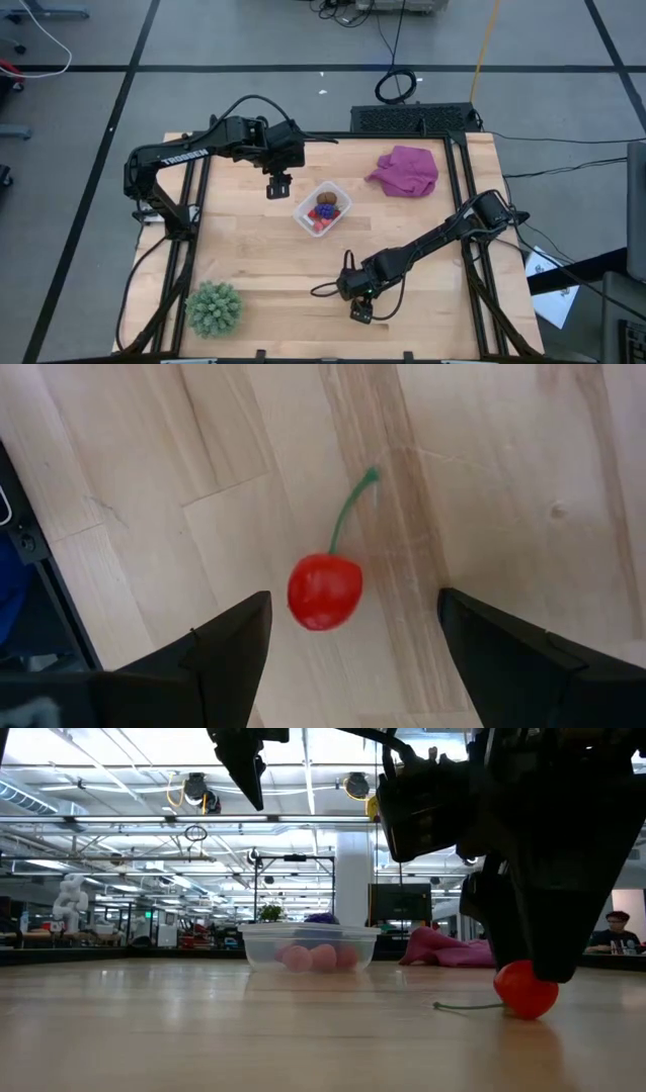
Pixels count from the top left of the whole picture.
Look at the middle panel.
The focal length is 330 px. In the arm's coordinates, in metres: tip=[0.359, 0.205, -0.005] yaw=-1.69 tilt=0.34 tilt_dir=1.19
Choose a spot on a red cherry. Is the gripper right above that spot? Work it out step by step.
Red cherry: at (323, 591)
Where the gripper would land: (356, 602)
Offset right in the picture ≈ -0.006 m
Offset up in the picture ≈ 0.008 m
Picture right, in the arm's axes = (cos(yaw), sin(yaw)) = (cos(-1.69), sin(-1.69)) = (-0.119, -0.993)
Picture up, in the arm's axes = (-sin(yaw), cos(yaw)) = (0.993, -0.119)
Move = offset right · picture right + offset up · picture up = -0.006 · (-0.119, -0.993) + 0.008 · (0.993, -0.119) = (0.009, 0.005) m
New position = tip + move = (0.359, 0.205) + (0.009, 0.005) = (0.368, 0.210) m
Length of the move = √(0.009² + 0.005²) = 0.010 m
Lined up (within 0.02 m)? 0.010 < 0.02, so yes
